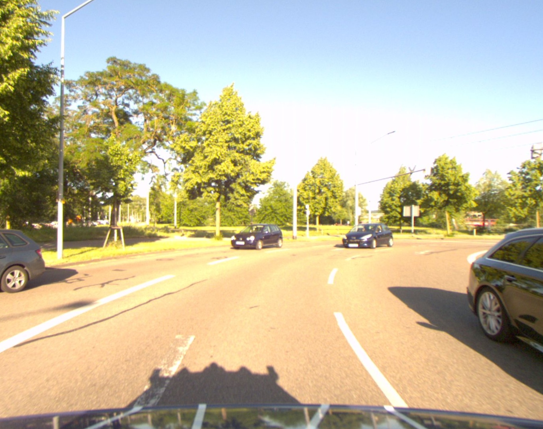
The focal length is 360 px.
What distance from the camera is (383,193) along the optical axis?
53025mm

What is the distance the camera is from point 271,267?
1294cm

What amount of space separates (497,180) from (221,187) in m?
44.5

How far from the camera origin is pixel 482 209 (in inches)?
2167

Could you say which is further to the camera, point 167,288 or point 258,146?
point 258,146

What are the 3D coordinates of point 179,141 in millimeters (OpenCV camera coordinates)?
(-6654, -5145, 25034)

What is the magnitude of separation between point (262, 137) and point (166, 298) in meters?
21.7

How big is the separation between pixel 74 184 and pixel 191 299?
28.1m

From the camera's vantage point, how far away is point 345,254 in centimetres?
1860

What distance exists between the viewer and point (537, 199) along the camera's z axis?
4721cm

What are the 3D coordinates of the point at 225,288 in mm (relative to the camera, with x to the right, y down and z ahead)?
(-1187, 1838, 8852)

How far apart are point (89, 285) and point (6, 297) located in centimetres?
224

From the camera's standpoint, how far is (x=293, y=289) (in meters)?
9.03

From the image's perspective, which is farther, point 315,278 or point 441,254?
point 441,254

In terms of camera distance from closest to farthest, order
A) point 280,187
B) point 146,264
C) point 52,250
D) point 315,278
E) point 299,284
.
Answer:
point 299,284 → point 315,278 → point 146,264 → point 52,250 → point 280,187

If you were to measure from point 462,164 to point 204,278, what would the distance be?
41273mm

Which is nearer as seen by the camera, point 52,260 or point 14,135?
point 14,135

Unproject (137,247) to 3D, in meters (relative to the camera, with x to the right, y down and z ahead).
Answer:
(-8.03, 1.95, 20.33)

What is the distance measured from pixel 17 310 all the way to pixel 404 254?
16.4 metres

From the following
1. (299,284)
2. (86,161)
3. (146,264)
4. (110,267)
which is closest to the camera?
(299,284)

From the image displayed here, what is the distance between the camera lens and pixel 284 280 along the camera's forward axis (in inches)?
409

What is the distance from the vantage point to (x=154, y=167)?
3037cm

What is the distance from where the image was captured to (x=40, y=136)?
34.3ft
